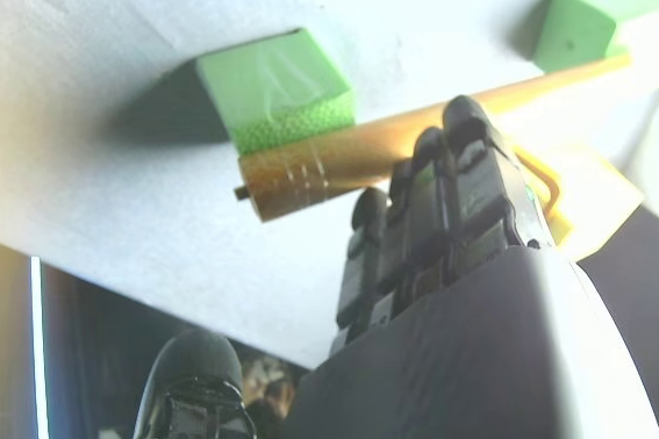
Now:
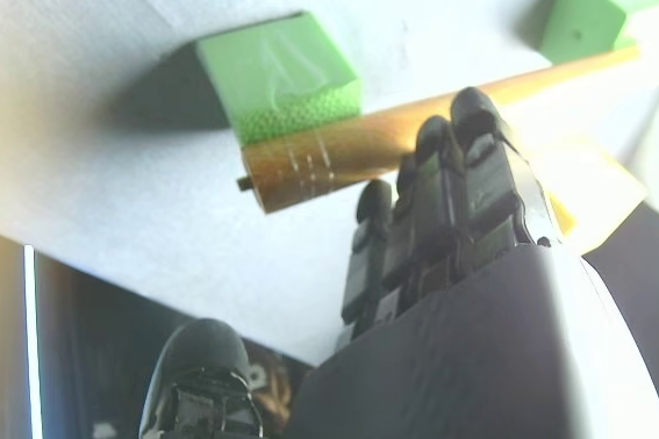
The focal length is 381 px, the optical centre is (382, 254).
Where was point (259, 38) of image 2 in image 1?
[257, 57]
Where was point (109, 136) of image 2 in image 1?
[114, 151]
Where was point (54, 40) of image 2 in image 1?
[60, 61]
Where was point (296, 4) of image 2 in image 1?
[293, 22]
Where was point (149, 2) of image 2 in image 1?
[151, 24]
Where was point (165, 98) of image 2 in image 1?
[167, 114]
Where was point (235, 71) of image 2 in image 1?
[234, 89]
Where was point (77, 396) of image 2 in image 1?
[82, 403]
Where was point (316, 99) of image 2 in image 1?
[310, 110]
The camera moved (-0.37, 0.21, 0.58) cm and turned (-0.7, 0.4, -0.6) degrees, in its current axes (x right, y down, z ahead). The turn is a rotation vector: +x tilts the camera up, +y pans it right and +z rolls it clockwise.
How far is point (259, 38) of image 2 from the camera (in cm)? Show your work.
Match in image 1: (257, 57)
Lens distortion: small
With the camera's turn undone = (257, 57) rotated by (0.7, -0.4, 0.6) degrees = (255, 49)
Parallax in y = 49 - 38 = 11 px
Pixels from centre = 49 - 254 = -205 px
Depth = (focal length · move down - pixels from centre · move ahead) / parallax = (381 · 0.21 - (-205) · 0.58) / 11 = (80.01 - (-118.9)) / 11 = 198.91 / 11 = 18.1 cm
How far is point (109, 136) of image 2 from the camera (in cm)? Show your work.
Match in image 1: (114, 151)
Lens distortion: small
With the camera's turn undone = (114, 151) rotated by (0.7, -0.4, 0.6) degrees = (110, 143)
Parallax in y = 143 - 136 = 7 px, too small to triangulate
Estimated depth ≈ 20.3 cm
